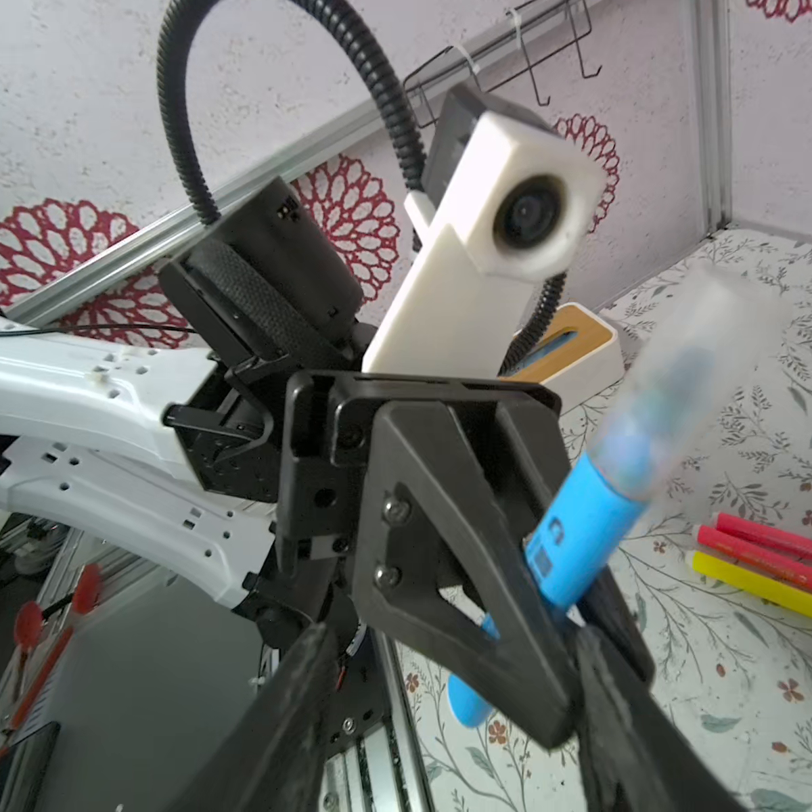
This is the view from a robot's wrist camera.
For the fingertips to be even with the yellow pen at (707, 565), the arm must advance 21.5 centimetres.
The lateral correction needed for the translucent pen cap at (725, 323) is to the right.
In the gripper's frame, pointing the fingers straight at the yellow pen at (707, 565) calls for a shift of 21.7 centimetres to the right and 20.3 centimetres down.
